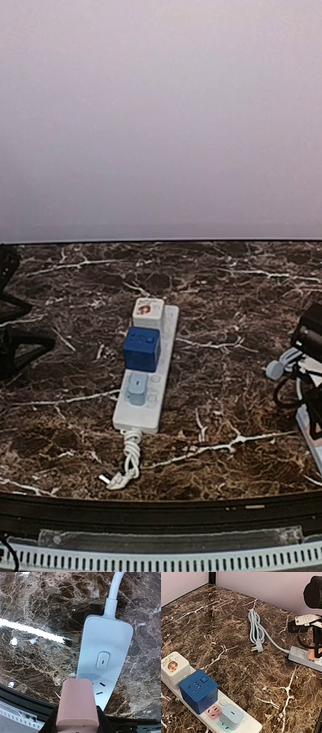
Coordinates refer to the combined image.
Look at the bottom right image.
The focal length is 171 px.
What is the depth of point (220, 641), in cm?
55.2
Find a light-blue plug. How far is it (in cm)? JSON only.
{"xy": [231, 715], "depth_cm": 31.1}
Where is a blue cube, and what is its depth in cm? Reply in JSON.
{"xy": [198, 690], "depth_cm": 32.7}
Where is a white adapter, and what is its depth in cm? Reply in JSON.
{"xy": [173, 665], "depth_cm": 36.4}
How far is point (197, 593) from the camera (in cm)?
78.3
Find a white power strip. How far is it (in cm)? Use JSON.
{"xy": [249, 732], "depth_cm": 33.3}
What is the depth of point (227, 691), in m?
0.431
